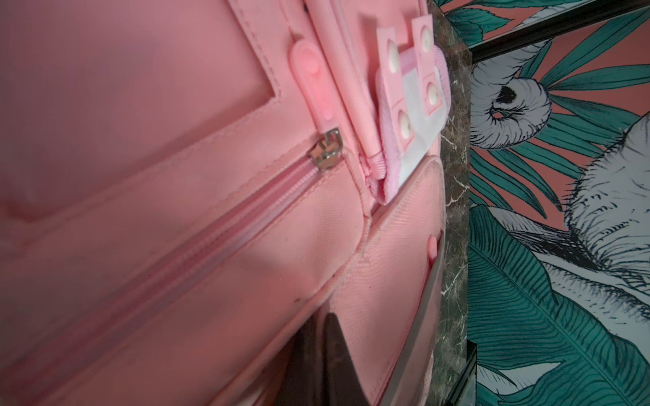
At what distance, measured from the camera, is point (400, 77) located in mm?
117

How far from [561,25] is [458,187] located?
1.236ft

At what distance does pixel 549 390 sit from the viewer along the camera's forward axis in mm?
522

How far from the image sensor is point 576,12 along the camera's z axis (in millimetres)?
459

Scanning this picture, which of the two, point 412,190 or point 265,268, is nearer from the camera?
point 265,268

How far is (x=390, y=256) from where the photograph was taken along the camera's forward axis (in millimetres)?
127

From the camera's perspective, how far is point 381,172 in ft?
0.377

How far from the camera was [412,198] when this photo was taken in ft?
0.472

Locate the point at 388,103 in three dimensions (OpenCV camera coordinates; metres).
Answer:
(0.032, -0.040, 0.106)

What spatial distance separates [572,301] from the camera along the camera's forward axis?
0.491 meters

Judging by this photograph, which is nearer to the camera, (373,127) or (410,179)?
(373,127)

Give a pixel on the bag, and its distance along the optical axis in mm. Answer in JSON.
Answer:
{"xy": [141, 210], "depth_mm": 55}

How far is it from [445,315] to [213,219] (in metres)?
0.531

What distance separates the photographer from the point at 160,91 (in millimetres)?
56

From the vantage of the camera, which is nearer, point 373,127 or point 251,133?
point 251,133

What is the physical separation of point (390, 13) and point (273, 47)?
0.081 m

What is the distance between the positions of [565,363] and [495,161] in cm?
44.4

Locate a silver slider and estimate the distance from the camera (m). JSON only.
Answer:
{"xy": [327, 149], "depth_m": 0.090}

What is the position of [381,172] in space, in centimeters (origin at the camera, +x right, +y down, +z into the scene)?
(3.1, -1.1, 11.5)
